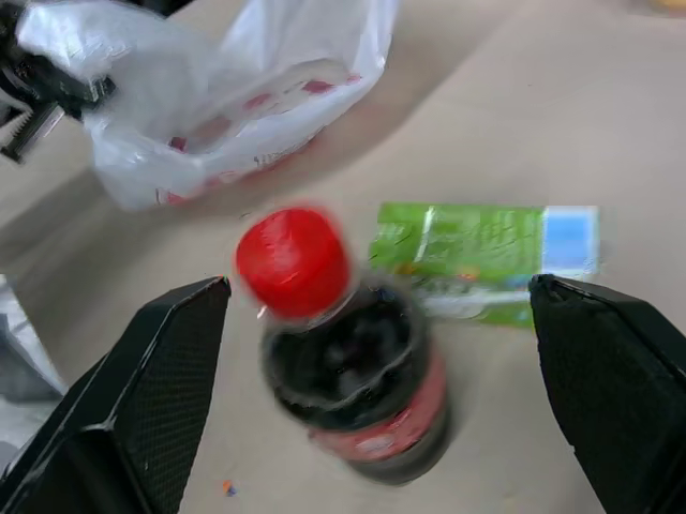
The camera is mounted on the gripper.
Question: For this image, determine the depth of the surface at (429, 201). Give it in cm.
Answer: It's roughly 28.4 cm from the lens.

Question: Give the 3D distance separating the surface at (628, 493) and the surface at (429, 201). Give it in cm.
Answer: The distance is about 23.2 cm.

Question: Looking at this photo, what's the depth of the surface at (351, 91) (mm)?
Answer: That's 323 mm.

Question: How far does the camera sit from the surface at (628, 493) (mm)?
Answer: It's 65 mm away.

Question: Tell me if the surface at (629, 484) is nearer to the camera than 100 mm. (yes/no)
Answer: yes

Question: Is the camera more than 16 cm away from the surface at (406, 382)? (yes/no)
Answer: no

